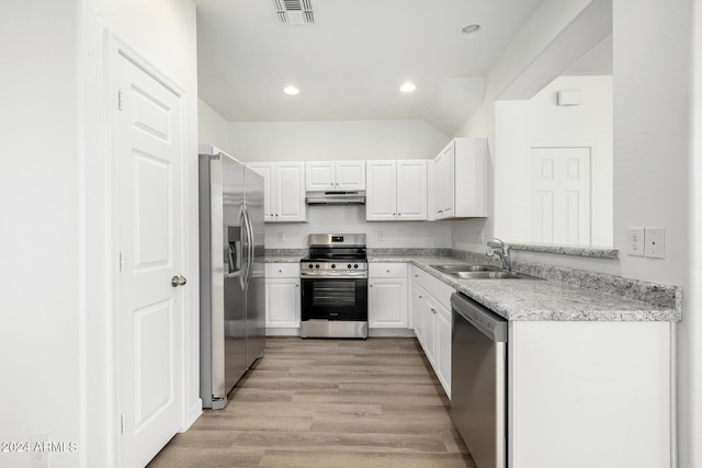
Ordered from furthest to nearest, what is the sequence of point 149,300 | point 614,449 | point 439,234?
point 439,234
point 149,300
point 614,449

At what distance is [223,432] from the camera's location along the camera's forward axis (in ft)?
6.96

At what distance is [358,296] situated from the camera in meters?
3.90

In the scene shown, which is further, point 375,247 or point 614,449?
point 375,247

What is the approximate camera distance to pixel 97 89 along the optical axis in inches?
56.5

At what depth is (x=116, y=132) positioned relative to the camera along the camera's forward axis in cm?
155

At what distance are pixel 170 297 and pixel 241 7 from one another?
6.36 ft

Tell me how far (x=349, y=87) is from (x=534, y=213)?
2441mm

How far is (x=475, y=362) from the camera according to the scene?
1.60 m

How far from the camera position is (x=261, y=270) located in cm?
336

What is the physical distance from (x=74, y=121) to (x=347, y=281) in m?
2.94

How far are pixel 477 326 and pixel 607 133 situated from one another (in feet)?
11.2

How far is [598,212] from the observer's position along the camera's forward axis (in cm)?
368

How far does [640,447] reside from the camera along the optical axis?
1253 millimetres

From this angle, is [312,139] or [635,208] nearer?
[635,208]

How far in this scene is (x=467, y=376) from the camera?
5.65ft

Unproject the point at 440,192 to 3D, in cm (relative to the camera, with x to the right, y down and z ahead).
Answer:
(99, -46, 377)

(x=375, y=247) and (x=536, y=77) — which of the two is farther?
(x=375, y=247)

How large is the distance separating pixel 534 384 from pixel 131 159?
2039 mm

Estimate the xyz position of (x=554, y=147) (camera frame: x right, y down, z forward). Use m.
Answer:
(2.22, -0.95, 3.71)

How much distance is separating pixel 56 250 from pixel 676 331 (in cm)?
239

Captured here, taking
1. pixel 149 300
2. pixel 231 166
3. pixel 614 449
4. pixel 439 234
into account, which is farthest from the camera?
pixel 439 234

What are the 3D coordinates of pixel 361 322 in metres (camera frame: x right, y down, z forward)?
(0.12, 1.02, 3.90)
